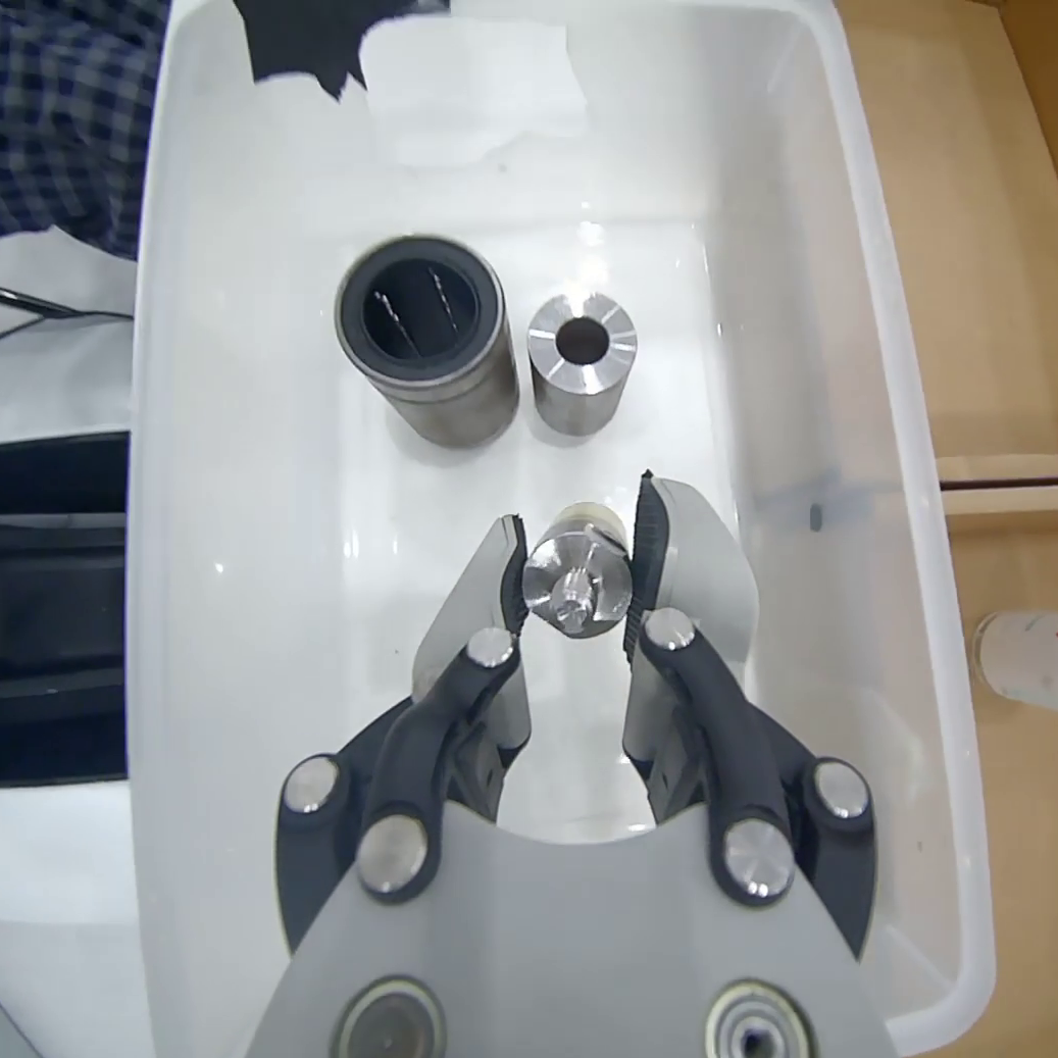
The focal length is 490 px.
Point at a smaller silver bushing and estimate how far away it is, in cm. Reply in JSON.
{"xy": [578, 363], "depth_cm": 17.3}
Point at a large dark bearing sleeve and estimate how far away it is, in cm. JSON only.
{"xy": [427, 337], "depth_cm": 17.9}
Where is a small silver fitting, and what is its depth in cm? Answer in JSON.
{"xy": [578, 584], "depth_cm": 10.6}
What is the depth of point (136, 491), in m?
0.11
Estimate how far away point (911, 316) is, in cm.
22.8
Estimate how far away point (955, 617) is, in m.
0.12
